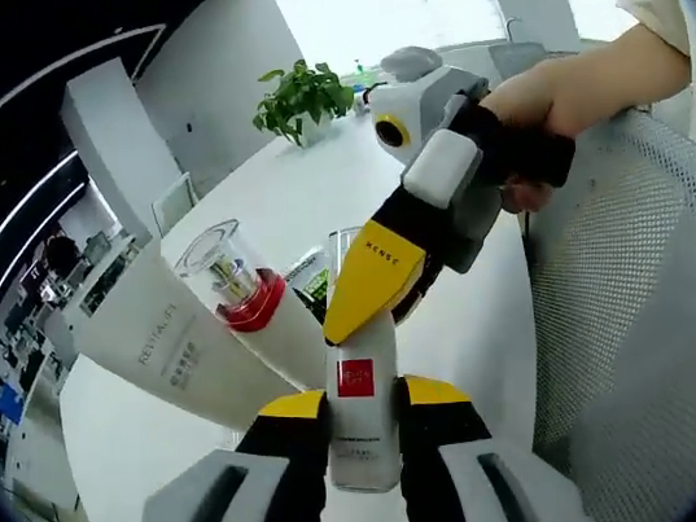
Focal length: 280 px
Q: Is the camera closer to pixel (267, 305) than to pixel (230, 158)?
A: yes
Q: Is the camera closer to pixel (319, 181) than to pixel (183, 267)?
A: no
Q: Is the camera closer to pixel (185, 412) than to pixel (465, 139)?
A: no
Q: For this image, determine the depth of pixel (513, 277). In millimeters, please.
A: The camera is 225 millimetres from pixel (513, 277).
Q: how far apart pixel (230, 158) and pixel (267, 305)
In millimeters, please.
A: It comes to 3245 millimetres.
Q: Measure how far pixel (319, 181) and pixel (465, 139) are from each other. In millimeters, please.
A: It comes to 540 millimetres.
